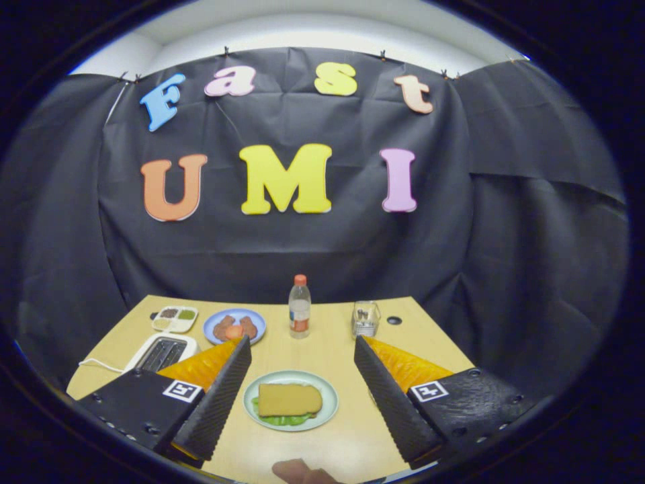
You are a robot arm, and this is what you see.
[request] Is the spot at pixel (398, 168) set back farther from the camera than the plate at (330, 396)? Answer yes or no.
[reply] yes
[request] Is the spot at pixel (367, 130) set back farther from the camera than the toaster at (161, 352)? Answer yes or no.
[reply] yes
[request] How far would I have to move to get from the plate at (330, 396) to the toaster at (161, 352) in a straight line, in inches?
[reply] Somewhere around 15 inches.
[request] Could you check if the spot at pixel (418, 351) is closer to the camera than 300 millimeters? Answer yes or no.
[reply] no
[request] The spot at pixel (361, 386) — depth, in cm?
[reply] 40 centimeters.
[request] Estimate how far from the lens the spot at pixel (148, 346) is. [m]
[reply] It's roughly 0.28 meters from the lens.
